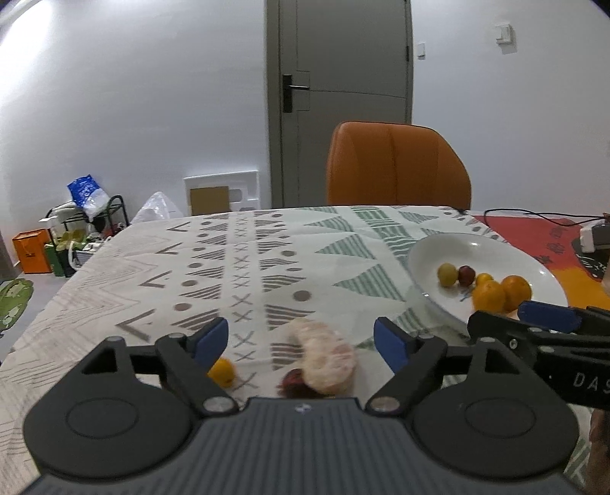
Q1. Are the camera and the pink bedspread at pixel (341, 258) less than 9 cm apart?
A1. No pink bedspread visible

Q2. i need the depth for point (176, 455)
I need it in centimetres. Roughly is fine. Leave out the unit.
A2. 4

Q3. Find a small orange fruit. Give the pixel, then the depth in centimetres.
A3. (223, 371), 19 cm

Q4. Point (488, 241) and the grey door at pixel (339, 102): distance? I need it in centimetres. Roughly is fine. Leave out the unit.
A4. 144

Q5. In this photo, does the dark red fruit at pixel (291, 380) lie less than 30 cm from the point the shot was taken from?
A5. Yes

Q6. Please tell me the depth of the white plate as seen from the camera. I need it in centimetres. Roughly is fine. Leave out the unit.
A6. 32

